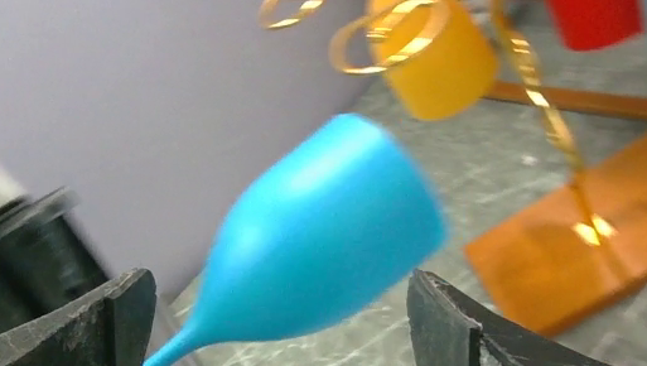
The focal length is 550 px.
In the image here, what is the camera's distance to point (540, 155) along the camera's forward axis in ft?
1.941

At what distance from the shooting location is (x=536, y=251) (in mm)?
500

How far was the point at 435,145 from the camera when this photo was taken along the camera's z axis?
2.272 ft

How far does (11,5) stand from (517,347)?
670 mm

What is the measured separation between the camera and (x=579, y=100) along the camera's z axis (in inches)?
23.01

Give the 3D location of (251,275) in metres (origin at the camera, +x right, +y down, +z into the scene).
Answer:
(-0.030, 0.039, 0.225)

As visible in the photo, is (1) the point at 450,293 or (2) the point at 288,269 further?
(2) the point at 288,269

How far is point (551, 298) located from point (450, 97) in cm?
19.2

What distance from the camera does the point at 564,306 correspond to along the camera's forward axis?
45.4 cm

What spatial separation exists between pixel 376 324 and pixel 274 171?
366 millimetres

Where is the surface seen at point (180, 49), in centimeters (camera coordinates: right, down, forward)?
(-18.3, -17.0, 70.6)

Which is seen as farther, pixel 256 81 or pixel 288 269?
pixel 256 81

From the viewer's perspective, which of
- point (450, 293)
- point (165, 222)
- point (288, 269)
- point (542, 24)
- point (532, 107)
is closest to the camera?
point (450, 293)

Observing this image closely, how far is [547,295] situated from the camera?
0.467 m

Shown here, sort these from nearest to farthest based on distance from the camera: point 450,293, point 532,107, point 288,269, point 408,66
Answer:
point 450,293, point 288,269, point 408,66, point 532,107

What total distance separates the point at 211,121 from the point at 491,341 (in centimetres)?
70.2

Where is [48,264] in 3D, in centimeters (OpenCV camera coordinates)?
(-12.5, 3.7, 24.1)

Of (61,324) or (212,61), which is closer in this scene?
(61,324)

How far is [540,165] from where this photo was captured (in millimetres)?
583

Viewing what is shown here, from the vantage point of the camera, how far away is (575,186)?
0.432m

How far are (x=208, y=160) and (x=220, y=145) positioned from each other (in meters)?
0.027

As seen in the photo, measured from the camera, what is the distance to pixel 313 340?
0.605m

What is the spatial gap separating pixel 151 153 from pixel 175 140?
3.7 cm
